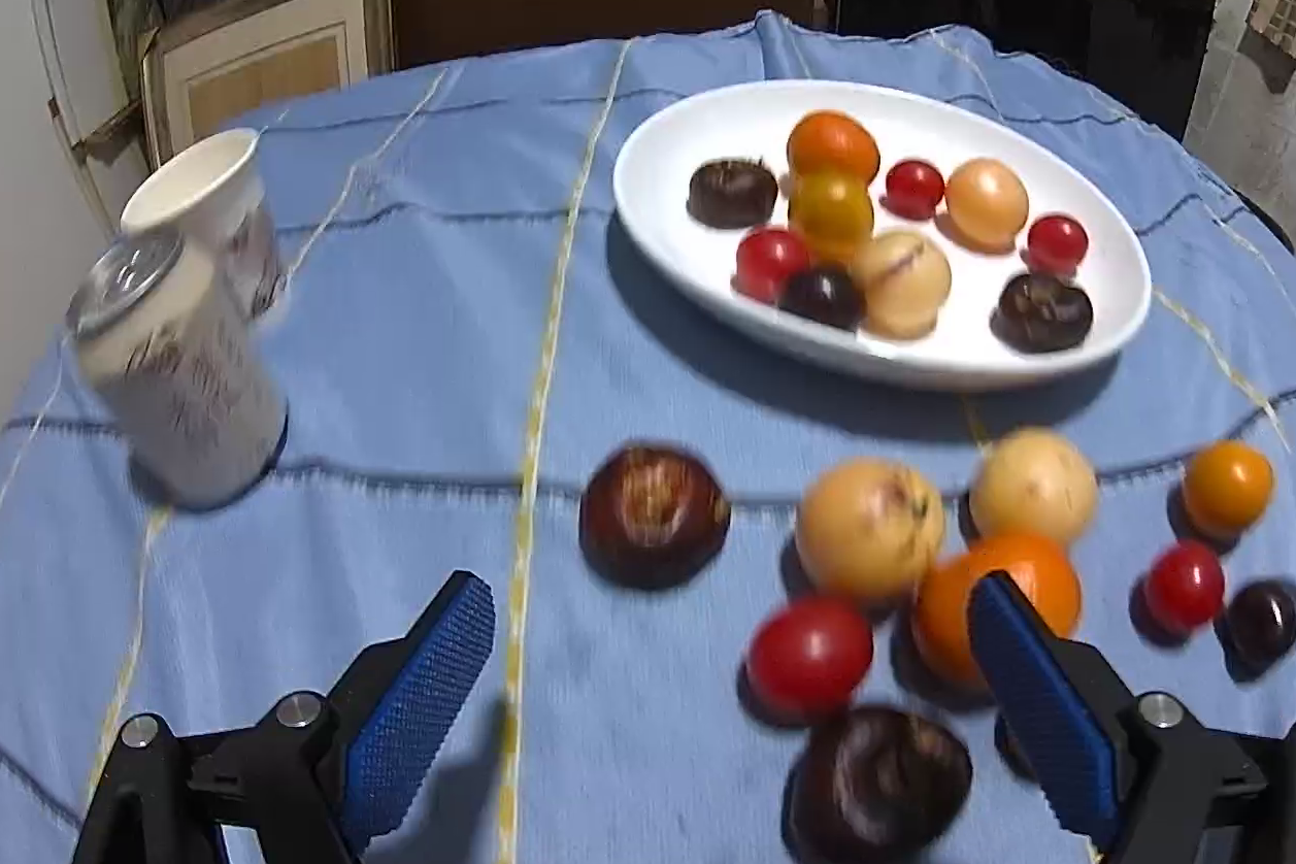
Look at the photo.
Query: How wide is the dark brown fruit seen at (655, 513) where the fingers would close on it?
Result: Around 4.1 cm
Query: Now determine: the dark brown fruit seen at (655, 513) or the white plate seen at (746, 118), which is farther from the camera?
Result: The white plate
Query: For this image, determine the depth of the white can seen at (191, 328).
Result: Around 14.0 cm
